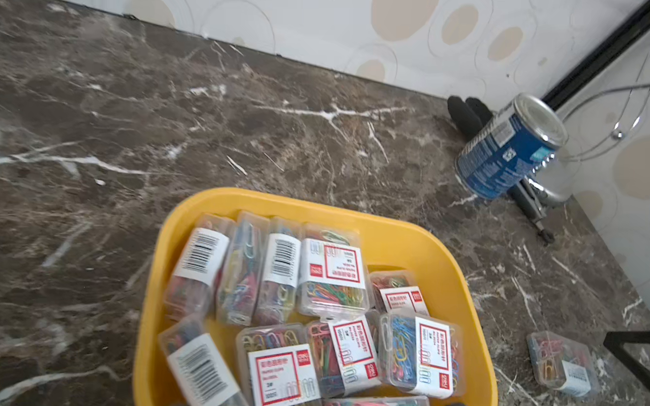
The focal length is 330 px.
(1) 0.15 meters: is the surface at (431, 328) farther than that from the camera? Yes or no?
Solution: yes
(2) 0.3 meters: is the surface at (238, 400) farther than that from the camera? Yes or no?
Solution: no
(3) 0.2 meters: is the surface at (181, 159) farther than that from the camera? Yes or no?
Solution: yes
(4) 0.54 meters: is the surface at (251, 206) farther than that from the camera? Yes or no?
Solution: no
(5) 0.24 meters: is the surface at (329, 54) farther than that from the camera? Yes or no?
Solution: yes
(6) 0.1 meters: is the surface at (249, 327) farther than that from the camera? Yes or no?
Solution: yes
(7) Tell me how far into the scene the surface at (33, 291) sits, measured from the camera.
Solution: 0.203 meters
